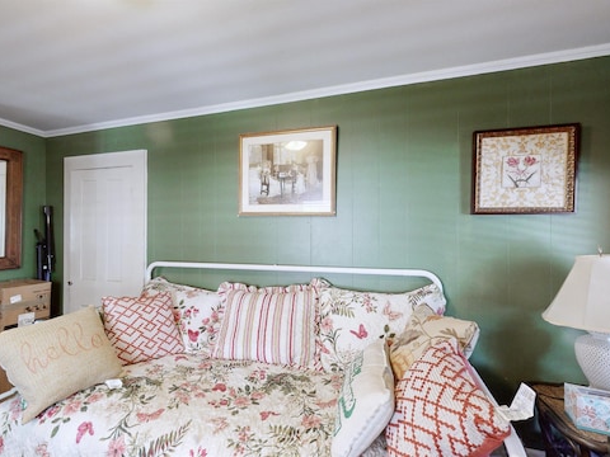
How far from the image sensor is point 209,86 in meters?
2.19

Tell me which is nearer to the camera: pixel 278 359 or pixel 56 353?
pixel 56 353

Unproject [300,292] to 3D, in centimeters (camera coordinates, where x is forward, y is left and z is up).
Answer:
(216, 4, -41)

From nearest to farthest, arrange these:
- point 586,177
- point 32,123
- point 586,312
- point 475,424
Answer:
point 475,424
point 586,312
point 586,177
point 32,123

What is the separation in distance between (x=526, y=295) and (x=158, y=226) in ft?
8.42

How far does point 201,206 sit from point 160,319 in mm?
915

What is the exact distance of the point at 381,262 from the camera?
2206 mm

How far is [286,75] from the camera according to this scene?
6.79ft

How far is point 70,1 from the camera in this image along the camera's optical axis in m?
1.33

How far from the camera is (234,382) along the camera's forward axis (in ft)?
5.54

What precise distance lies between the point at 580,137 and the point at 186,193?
2507 mm

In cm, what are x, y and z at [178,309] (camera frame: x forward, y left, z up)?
(224, 86, -55)

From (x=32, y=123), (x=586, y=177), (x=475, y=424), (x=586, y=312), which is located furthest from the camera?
(x=32, y=123)

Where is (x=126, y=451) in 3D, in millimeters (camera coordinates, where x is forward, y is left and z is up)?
(1274, 698, -869)

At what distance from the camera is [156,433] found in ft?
4.24

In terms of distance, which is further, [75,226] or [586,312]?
[75,226]

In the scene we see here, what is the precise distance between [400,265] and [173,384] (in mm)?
1456

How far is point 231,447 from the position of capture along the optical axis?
1229mm

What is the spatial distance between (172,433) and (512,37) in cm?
236

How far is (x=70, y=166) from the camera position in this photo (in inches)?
116

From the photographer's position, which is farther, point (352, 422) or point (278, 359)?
point (278, 359)

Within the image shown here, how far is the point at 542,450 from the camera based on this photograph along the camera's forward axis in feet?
6.37

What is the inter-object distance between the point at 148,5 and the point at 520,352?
99.5 inches
